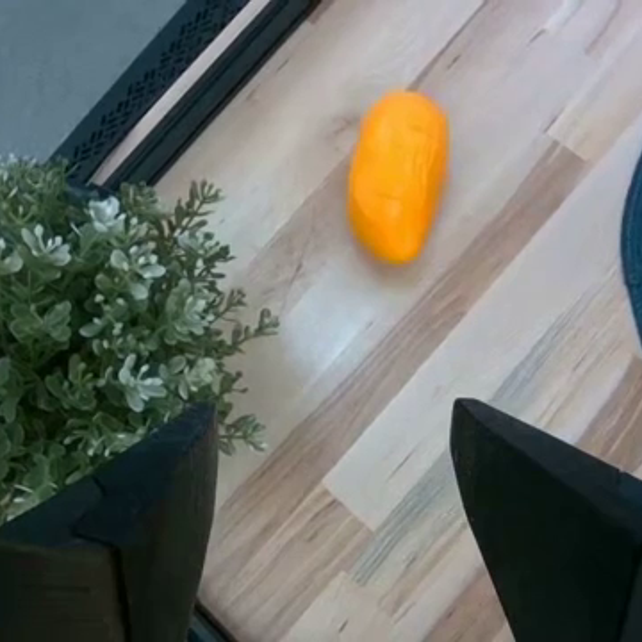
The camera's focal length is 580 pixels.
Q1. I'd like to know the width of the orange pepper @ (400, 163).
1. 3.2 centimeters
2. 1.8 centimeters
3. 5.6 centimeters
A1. 3

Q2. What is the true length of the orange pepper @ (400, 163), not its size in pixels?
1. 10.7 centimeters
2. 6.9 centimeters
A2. 1

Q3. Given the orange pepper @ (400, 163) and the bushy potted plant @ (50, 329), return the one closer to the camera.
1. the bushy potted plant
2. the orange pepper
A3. 1

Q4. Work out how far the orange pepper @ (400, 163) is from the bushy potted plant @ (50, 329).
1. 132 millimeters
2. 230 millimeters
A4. 2

